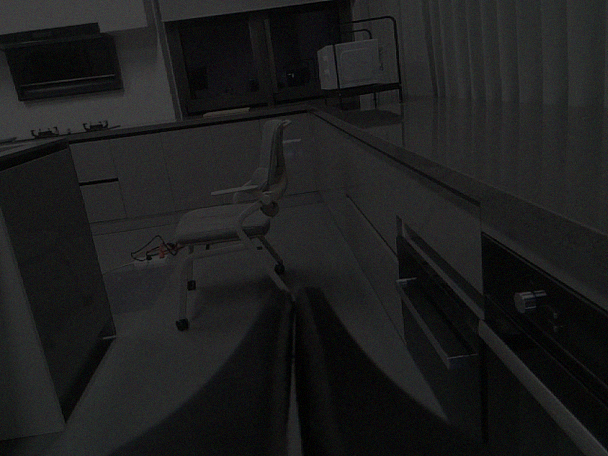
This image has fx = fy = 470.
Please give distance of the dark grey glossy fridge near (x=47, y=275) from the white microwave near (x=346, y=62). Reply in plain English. It comes to 187 centimeters.
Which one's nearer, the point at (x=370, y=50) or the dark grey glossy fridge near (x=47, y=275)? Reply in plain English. The dark grey glossy fridge near (x=47, y=275) is the nearer one.
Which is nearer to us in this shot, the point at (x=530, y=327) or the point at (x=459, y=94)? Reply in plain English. The nearer one is the point at (x=530, y=327).
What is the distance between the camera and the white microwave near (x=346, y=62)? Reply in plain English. 268 centimeters, roughly.
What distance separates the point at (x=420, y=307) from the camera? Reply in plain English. It's 115 centimeters away.
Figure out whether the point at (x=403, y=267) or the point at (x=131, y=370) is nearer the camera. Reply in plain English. The point at (x=403, y=267) is the nearer one.
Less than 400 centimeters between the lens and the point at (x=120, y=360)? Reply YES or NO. YES
